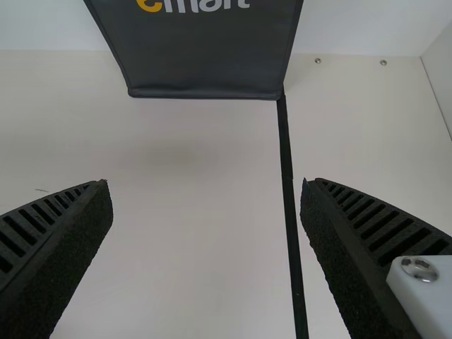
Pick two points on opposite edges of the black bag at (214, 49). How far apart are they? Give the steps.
Actual size ≈ 28.6 cm
Edge pixels: (111, 49), (290, 49)
Size in the image = 290 - 111 = 179 px
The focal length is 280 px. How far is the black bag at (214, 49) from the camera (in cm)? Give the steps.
Depth = focal length × actual size / size in the image = 280 × 28.6 / 179 = 44.7 cm
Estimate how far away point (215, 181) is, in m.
0.464
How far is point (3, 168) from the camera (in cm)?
46.9
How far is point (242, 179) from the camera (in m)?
0.467
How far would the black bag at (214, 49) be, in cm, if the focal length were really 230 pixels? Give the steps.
Depth = focal length × actual size / size in the image = 230 × 28.6 / 179 = 36.7 cm
